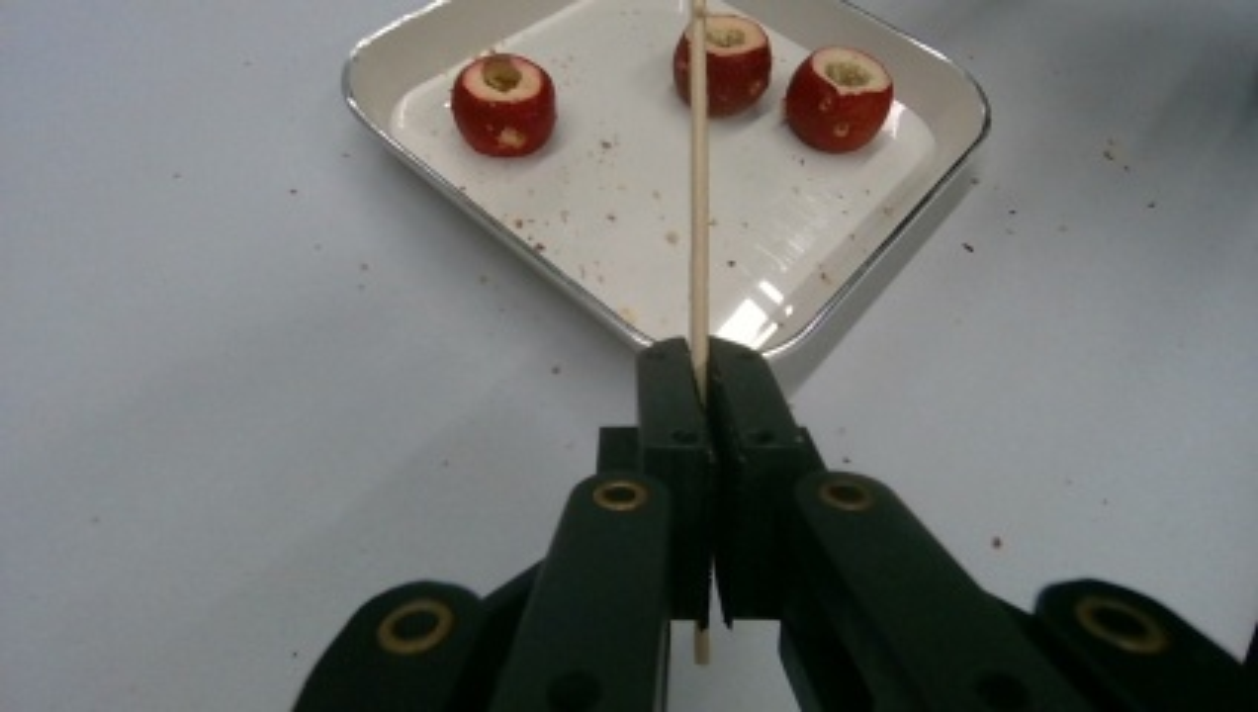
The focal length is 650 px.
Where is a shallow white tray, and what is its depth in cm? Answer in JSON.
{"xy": [583, 203], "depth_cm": 17.9}
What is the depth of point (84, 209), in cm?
16.8
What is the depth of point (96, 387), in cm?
14.3
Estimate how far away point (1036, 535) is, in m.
0.144
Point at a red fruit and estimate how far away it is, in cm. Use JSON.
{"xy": [505, 87], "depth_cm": 18.1}
